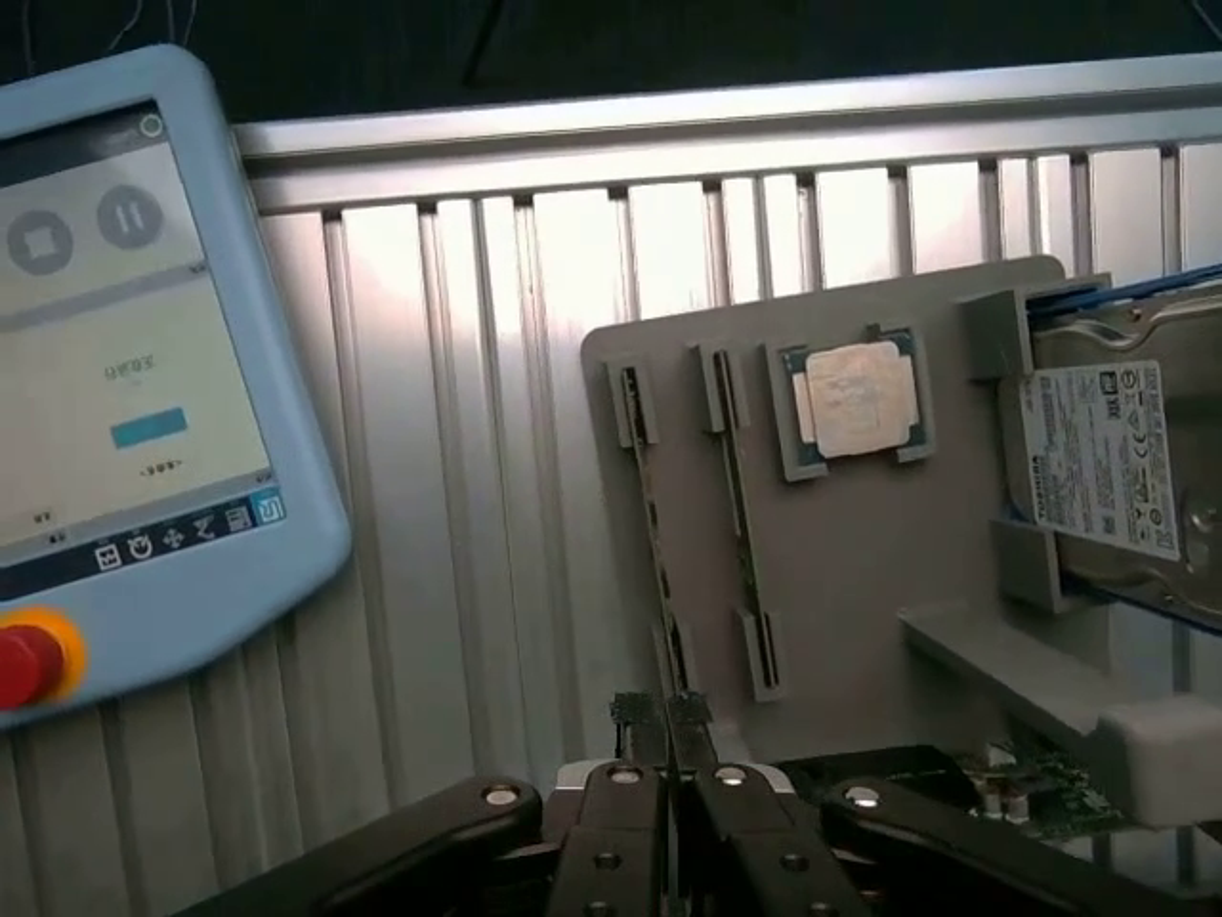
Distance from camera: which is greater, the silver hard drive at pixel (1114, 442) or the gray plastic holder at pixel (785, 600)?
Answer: gray plastic holder
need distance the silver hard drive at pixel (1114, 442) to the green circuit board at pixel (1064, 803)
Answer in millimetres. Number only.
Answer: 130
